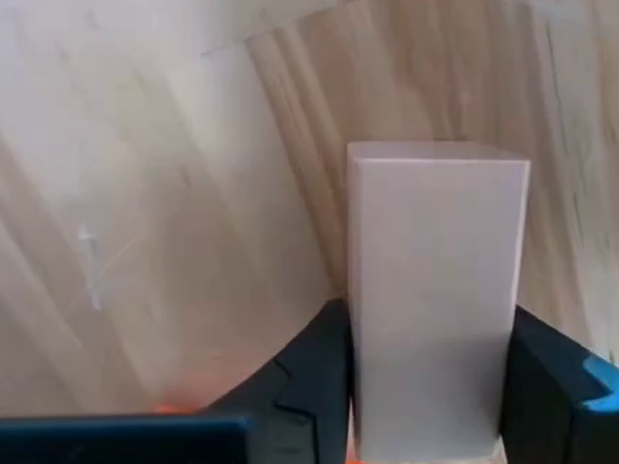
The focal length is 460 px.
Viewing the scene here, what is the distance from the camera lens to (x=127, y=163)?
0.341ft

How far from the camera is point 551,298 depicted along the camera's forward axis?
0.114 meters

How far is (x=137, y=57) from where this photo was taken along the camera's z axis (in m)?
0.099

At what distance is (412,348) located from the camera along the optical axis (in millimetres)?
82

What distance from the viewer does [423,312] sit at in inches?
3.17

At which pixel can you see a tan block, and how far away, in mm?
[433,291], 79 mm

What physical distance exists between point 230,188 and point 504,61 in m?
0.068

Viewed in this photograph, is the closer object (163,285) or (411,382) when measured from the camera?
(411,382)

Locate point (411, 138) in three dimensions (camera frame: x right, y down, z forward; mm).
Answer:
(23, -21, 103)

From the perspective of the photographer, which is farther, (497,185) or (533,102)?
(533,102)

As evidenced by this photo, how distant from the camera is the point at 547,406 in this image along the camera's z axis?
0.063 metres

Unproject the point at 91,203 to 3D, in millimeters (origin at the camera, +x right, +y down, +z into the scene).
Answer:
(-46, -6, 106)

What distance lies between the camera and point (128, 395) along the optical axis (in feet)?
0.388

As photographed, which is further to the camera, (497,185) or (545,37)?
(545,37)

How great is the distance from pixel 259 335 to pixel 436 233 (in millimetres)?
57

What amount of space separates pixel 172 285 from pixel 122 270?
11 mm

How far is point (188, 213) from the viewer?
107 millimetres

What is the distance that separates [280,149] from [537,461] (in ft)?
0.255
